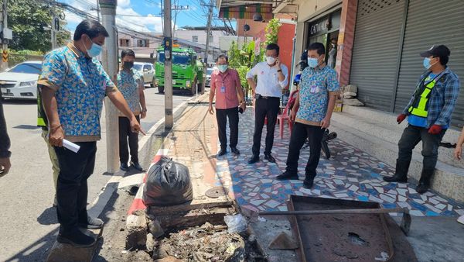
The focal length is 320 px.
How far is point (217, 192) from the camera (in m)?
3.879
